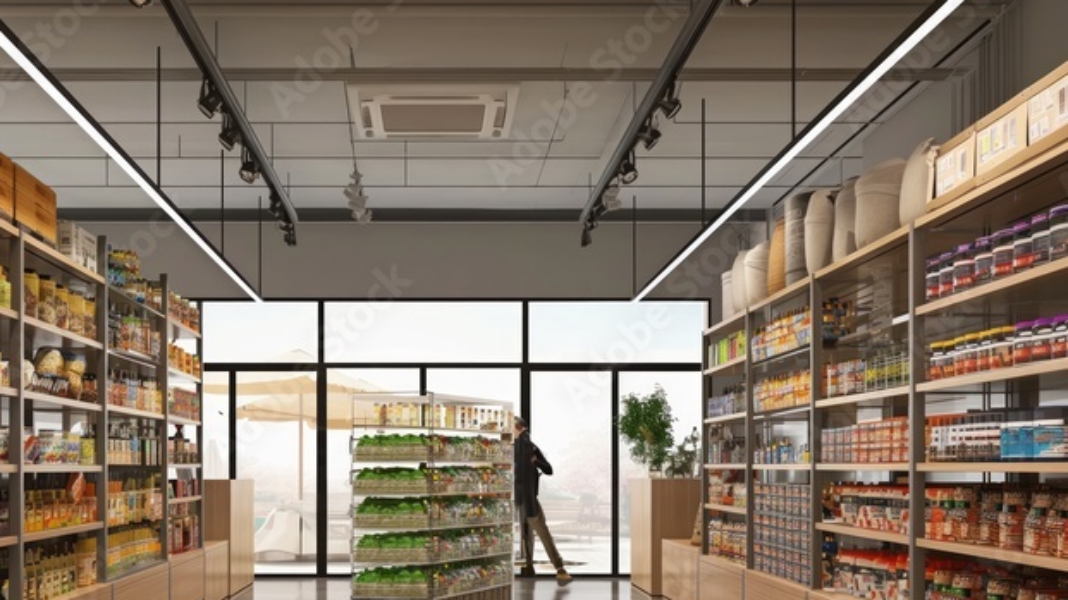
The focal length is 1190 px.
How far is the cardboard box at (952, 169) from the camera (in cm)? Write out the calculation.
Endpoints: (969, 129), (936, 201)
Real span ≈ 36.8 cm
Span in the image = √((969 - 936)² + (201 - 129)²) = 79 px
Depth = focal length · real span / span in the image = 1190 · 36.8 / 79 = 554.3 cm
